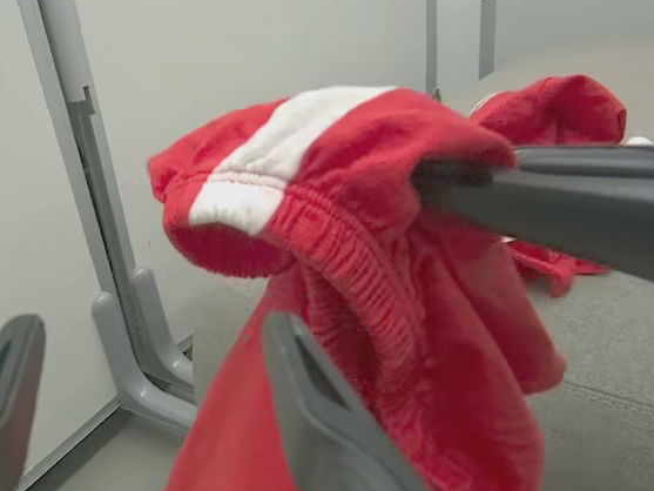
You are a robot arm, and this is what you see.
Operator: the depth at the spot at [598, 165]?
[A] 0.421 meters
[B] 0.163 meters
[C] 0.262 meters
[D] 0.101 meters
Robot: [B]
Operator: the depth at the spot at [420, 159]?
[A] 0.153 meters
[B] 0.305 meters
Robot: [A]
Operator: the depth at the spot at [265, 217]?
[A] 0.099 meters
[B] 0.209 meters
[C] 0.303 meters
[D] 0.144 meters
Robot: [D]
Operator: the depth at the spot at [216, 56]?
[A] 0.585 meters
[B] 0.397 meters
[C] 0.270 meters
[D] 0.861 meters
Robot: [D]
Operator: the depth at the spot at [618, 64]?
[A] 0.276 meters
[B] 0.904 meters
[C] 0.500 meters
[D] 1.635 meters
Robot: [B]
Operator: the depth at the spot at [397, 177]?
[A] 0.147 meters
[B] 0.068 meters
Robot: [A]
